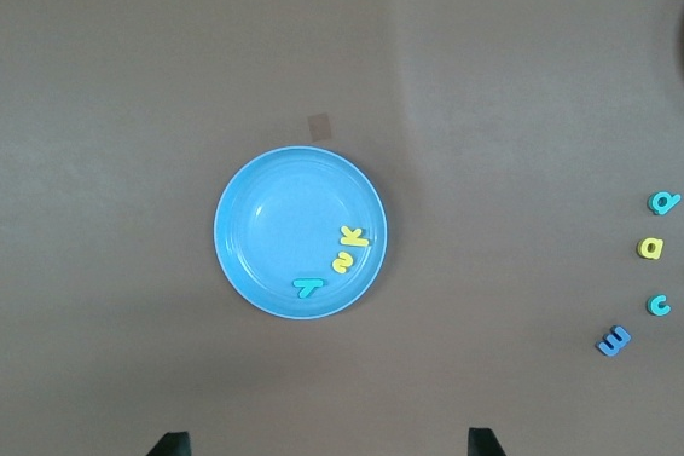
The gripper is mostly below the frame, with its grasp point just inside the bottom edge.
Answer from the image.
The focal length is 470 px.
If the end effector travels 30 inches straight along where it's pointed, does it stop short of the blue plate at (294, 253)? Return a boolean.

False

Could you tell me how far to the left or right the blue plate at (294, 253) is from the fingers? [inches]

Estimate: 2.8 inches to the left.

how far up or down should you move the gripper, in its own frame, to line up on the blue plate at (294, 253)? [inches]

Move 1.5 inches up.

